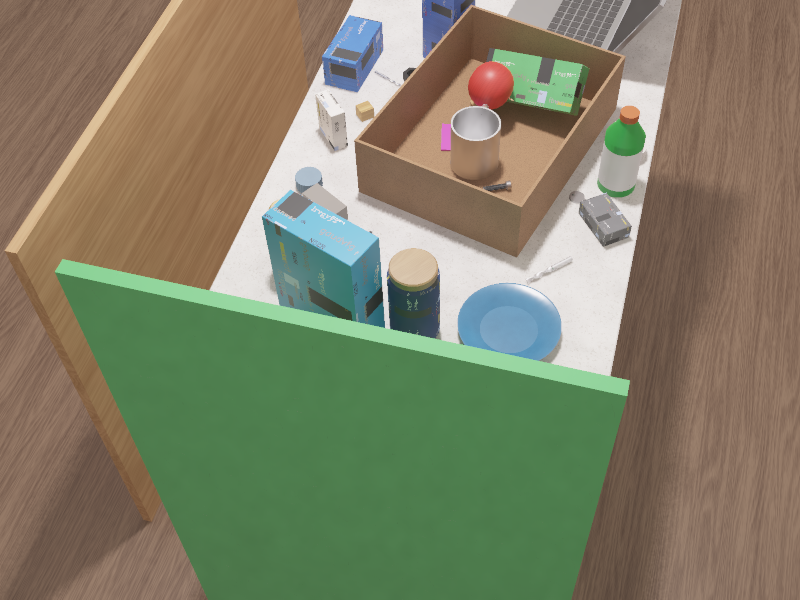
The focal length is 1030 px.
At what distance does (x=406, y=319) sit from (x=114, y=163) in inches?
23.66

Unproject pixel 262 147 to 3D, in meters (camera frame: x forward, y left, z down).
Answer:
(2.412, 0.321, -0.357)

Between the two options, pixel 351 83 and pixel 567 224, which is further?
pixel 351 83

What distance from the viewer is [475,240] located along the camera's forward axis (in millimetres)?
1684

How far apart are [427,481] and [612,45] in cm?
97.6

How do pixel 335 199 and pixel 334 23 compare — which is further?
pixel 334 23

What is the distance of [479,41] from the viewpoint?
1.91 meters

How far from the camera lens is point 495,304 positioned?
159.6 cm

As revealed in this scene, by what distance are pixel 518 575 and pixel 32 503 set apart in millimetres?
1234

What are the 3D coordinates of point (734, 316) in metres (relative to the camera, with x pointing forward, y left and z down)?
(2.502, -0.811, 0.040)

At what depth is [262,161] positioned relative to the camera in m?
2.43

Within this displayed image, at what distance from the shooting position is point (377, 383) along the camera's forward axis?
1.18 meters

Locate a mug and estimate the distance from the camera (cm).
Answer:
[472, 152], 170.7 cm

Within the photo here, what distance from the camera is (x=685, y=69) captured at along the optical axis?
305.2 cm

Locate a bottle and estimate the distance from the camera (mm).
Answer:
(621, 154), 1655 mm

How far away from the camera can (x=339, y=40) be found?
1899mm

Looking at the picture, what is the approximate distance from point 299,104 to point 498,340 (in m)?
1.26

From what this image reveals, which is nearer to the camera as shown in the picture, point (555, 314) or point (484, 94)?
point (555, 314)

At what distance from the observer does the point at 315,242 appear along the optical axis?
1386 millimetres
